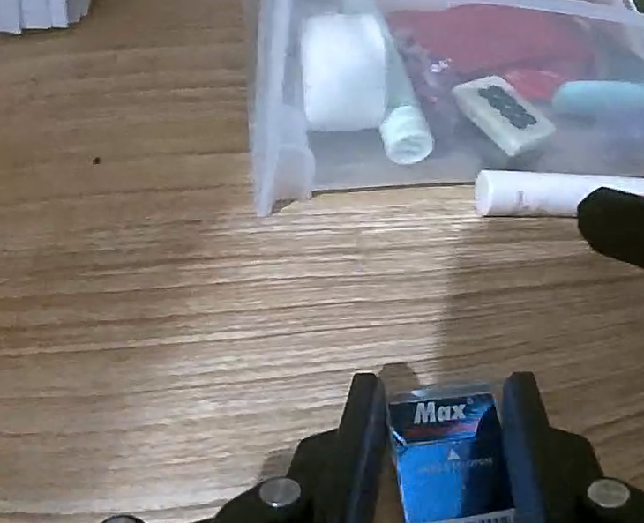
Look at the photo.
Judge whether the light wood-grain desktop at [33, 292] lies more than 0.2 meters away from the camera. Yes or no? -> No
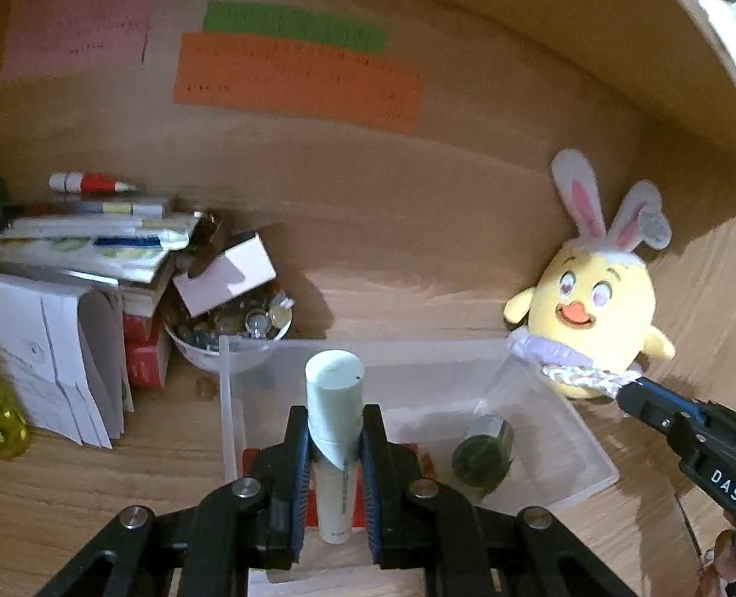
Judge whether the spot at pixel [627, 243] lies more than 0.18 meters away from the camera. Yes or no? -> Yes
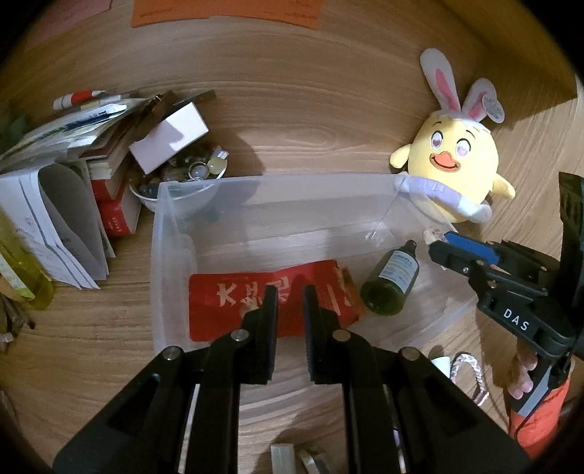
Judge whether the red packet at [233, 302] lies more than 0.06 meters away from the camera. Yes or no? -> Yes
